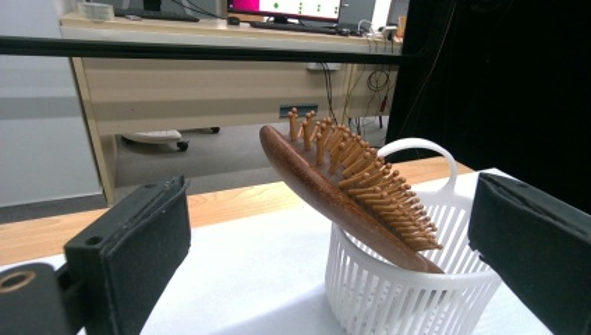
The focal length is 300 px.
- Estimate the true distance between the point at (388, 13) and the white basket near (410, 293). Report lengths in m. No need to be exact.
= 5.02
- I'm trying to tell which is farther from the camera, the white basket near (410, 293) or the point at (96, 194).
= point at (96, 194)
- How far away does the point at (32, 200) sit from the point where this was shot, in m? No need to be exact.
= 1.18
- Which is closest to the camera between the point at (388, 13) and the point at (420, 295)?
= point at (420, 295)
- Say how much deeper the point at (233, 81) sits than the point at (307, 318). Report lengths in m. No need to be exact.
= 1.07
- Guess how far the point at (177, 299) is from the lens. Report lengths in m. No need to be exact.
= 0.25
- So how far is the point at (307, 318) from the point at (96, 194), in m? No need to be exact.
= 1.34
